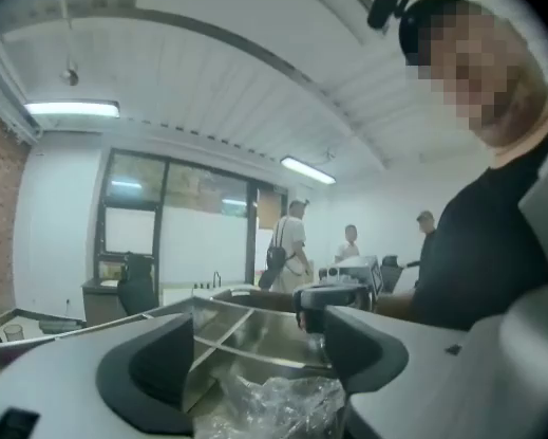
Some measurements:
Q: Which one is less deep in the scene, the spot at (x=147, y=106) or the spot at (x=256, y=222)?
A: The spot at (x=147, y=106).
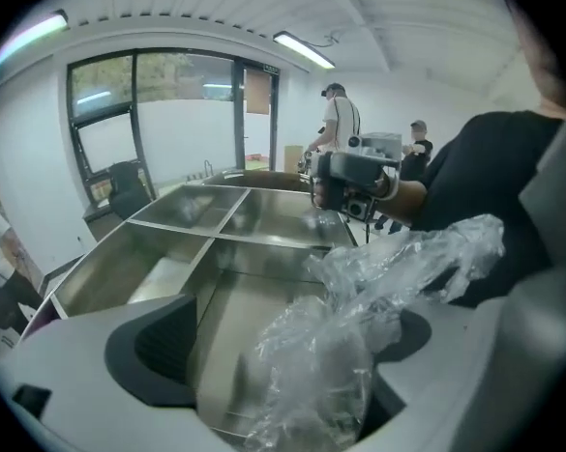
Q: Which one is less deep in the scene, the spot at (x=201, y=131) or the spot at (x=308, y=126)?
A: The spot at (x=201, y=131).
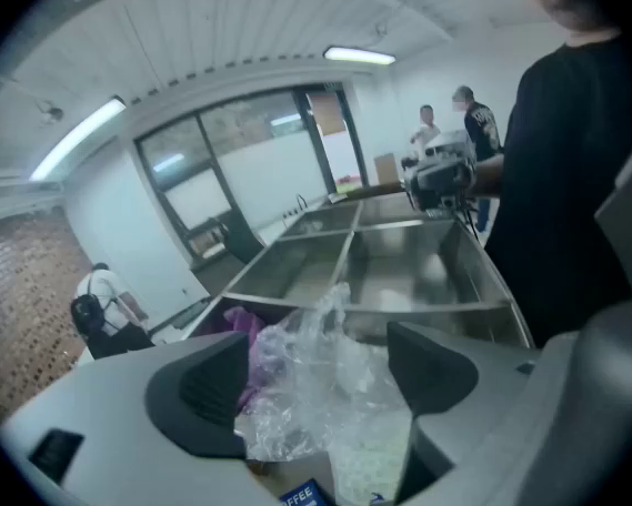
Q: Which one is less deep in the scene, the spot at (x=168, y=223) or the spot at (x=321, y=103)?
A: The spot at (x=168, y=223).
